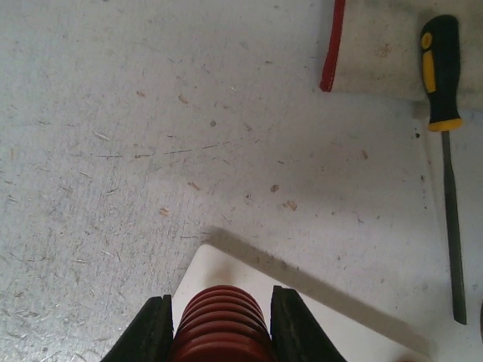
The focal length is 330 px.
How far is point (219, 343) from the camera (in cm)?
7.9
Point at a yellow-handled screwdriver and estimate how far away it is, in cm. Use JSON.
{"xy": [439, 37], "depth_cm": 17.4}
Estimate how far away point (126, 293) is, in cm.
19.3
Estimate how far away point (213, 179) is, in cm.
19.7
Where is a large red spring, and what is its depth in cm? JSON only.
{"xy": [221, 356], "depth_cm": 7.8}
